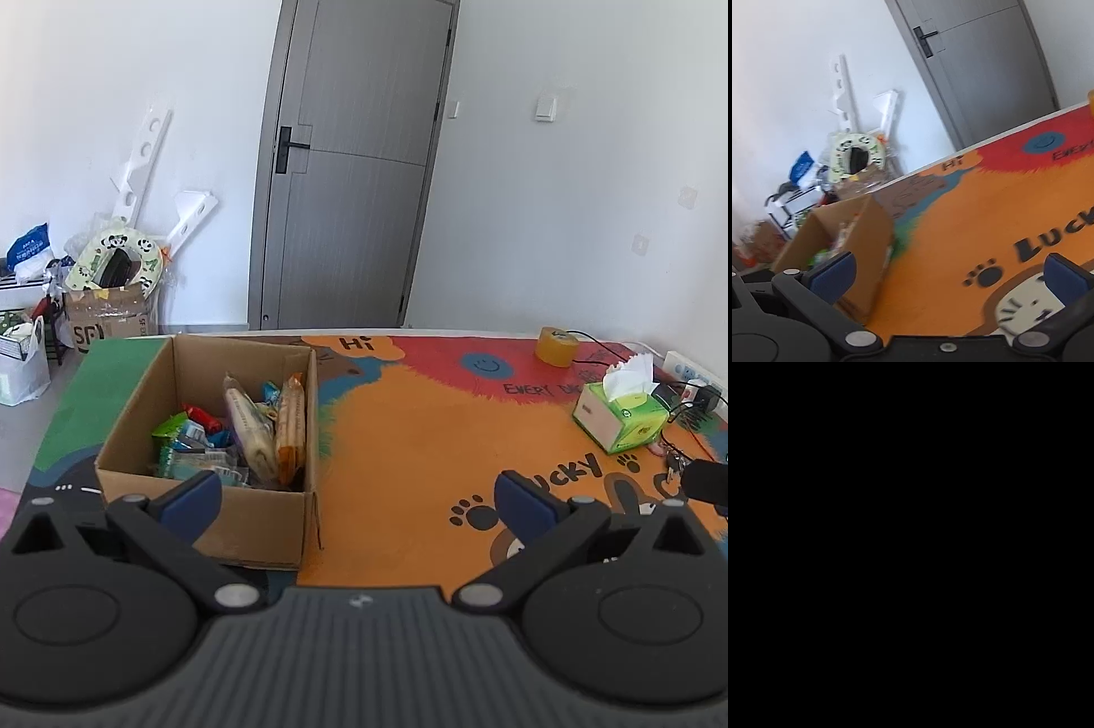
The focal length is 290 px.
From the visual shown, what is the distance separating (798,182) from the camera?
2174 mm

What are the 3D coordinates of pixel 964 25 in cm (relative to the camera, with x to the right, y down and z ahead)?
(31.5, -103.4, 174.0)

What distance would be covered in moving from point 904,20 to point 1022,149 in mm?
1565

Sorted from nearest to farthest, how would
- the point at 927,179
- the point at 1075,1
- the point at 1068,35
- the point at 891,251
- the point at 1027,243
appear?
the point at 1027,243
the point at 891,251
the point at 927,179
the point at 1075,1
the point at 1068,35

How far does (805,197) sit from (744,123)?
816 millimetres

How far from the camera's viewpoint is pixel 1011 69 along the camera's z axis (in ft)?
6.080

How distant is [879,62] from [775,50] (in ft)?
2.660

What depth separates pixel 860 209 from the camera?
0.505 m

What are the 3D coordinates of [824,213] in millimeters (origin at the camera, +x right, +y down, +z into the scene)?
(-167, 60, 535)

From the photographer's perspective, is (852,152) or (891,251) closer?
(891,251)

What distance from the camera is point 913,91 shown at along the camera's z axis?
6.442ft

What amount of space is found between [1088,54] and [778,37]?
78.49 inches

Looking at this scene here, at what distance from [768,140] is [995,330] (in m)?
2.332

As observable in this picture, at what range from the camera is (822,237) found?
1.804 feet

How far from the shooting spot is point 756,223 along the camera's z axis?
2.485 meters

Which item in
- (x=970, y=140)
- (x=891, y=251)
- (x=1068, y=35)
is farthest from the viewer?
(x=970, y=140)

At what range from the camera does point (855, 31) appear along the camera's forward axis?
1.794 meters

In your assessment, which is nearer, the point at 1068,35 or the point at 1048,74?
the point at 1068,35

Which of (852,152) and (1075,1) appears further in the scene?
(852,152)

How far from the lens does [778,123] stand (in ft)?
6.928

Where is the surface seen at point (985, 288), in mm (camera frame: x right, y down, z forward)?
(86, 131, 333)

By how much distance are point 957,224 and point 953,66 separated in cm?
164.3

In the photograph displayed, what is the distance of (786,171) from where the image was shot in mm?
2297
